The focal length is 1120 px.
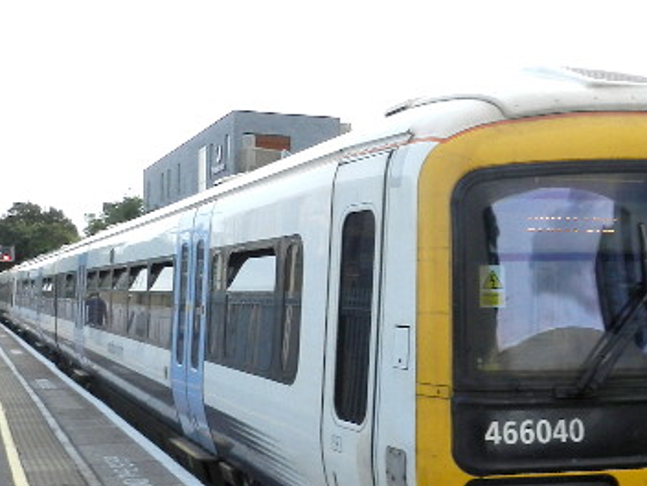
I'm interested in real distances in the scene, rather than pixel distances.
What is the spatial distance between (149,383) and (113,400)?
613cm

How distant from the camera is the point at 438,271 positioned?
182 inches

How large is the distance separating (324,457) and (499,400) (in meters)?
1.60

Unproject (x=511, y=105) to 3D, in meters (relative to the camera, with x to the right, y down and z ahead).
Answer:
(0.81, -0.59, 4.78)

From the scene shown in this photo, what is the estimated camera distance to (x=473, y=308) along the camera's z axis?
4.58 metres

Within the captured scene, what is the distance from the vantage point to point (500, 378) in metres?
4.49

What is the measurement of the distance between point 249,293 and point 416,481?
3584 mm

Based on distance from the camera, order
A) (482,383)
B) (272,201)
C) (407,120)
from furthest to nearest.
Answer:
1. (272,201)
2. (407,120)
3. (482,383)

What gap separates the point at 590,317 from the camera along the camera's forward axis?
180 inches

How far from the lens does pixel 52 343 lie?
26278mm

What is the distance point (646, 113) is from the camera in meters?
4.85

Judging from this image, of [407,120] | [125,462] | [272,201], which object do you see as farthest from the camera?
[125,462]

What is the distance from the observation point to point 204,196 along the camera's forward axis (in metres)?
10.7

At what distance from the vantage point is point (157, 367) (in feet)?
37.9

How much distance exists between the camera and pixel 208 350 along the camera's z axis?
359 inches

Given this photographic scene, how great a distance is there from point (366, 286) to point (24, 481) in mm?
5776

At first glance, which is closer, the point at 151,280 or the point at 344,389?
the point at 344,389

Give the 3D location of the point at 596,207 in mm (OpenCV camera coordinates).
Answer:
(1155, -153, 4670)

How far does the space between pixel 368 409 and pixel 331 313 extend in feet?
2.75

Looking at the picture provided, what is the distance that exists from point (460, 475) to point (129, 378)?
9876 millimetres

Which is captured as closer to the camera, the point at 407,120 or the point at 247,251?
the point at 407,120

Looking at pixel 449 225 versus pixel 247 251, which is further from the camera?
pixel 247 251

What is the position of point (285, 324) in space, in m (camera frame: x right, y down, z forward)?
(-0.22, 0.49, 6.79)
